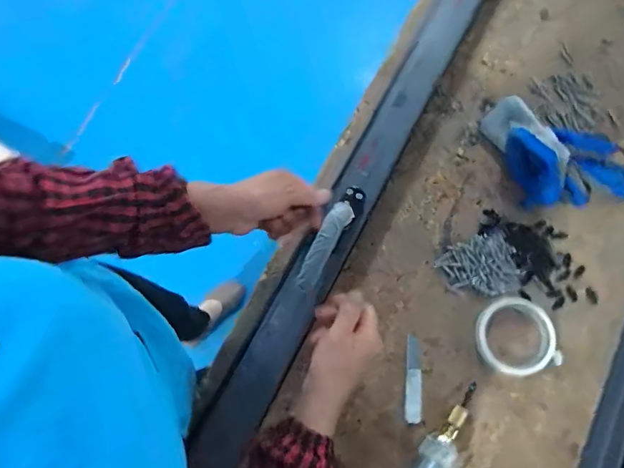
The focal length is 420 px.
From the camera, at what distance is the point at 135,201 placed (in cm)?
40.3

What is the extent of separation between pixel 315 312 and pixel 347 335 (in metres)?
0.055

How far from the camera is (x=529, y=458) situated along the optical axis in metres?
0.512

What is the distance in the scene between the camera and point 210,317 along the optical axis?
1.276 m

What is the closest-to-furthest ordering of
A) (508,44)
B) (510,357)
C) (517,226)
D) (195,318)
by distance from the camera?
(510,357), (517,226), (508,44), (195,318)

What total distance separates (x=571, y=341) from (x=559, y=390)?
65mm

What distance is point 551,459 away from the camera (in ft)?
1.640

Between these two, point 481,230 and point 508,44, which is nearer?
point 481,230

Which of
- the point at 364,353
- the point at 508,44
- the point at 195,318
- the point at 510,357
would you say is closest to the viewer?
the point at 364,353

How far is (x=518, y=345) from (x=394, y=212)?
0.236 metres

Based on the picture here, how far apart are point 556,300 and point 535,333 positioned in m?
0.058

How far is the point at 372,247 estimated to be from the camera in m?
0.597

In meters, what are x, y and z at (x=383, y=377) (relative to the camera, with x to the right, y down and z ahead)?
(0.093, 0.186, 0.545)

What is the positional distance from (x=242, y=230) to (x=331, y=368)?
0.587 ft

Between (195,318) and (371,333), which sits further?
(195,318)

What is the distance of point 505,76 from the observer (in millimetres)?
665

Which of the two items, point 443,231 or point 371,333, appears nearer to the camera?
point 371,333

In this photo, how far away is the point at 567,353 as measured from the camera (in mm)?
540

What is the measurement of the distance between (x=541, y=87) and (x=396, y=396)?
506 millimetres

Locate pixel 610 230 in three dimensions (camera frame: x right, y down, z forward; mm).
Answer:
(412, -5, 566)

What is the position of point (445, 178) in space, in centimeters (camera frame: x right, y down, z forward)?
(19.5, -8.1, 60.9)

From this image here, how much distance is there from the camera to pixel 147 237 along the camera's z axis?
427 millimetres

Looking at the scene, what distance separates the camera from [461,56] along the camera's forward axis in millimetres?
678
